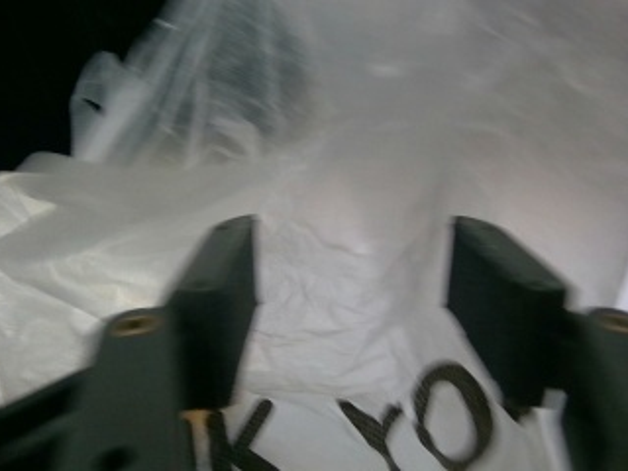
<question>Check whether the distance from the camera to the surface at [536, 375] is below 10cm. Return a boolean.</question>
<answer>true</answer>
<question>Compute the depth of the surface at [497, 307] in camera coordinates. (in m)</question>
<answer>I'd say 0.079m.</answer>
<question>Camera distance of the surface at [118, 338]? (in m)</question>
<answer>0.067m or so.</answer>
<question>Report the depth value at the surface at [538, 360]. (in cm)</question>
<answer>Roughly 7.3cm.</answer>
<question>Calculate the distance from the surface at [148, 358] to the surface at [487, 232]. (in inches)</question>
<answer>2.8in or so.</answer>
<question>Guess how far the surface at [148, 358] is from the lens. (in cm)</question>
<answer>Somewhere near 6.2cm.</answer>
